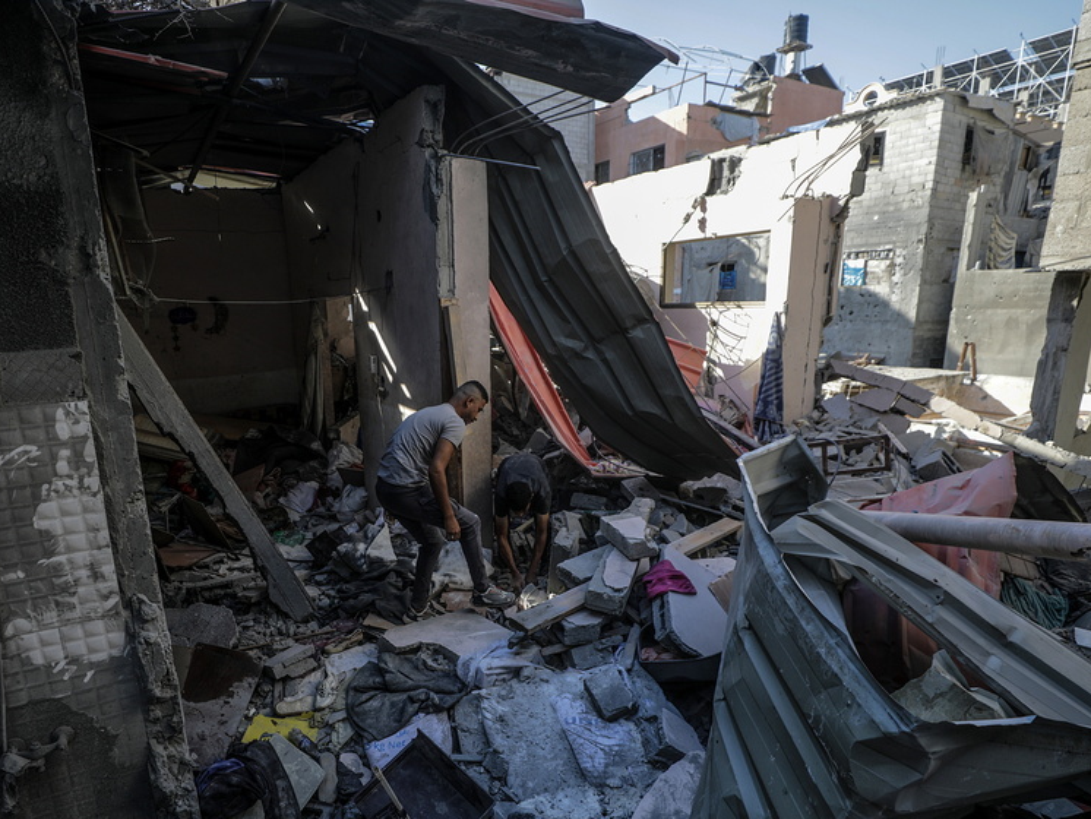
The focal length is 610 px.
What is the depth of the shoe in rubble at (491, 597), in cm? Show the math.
Endpoints: (473, 594), (515, 600)
True size ≈ 31.1 cm
Size in the image = √((515 - 473)² + (600 - 594)²) = 42 px
Depth = focal length × true size / size in the image = 610 × 31.1 / 42 = 451.7 cm
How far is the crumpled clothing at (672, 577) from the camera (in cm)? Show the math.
Endpoints: (642, 583), (693, 583)
True size ≈ 32.2 cm
Size in the image = 693 - 642 = 51 px
Depth = focal length × true size / size in the image = 610 × 32.2 / 51 = 385.1 cm
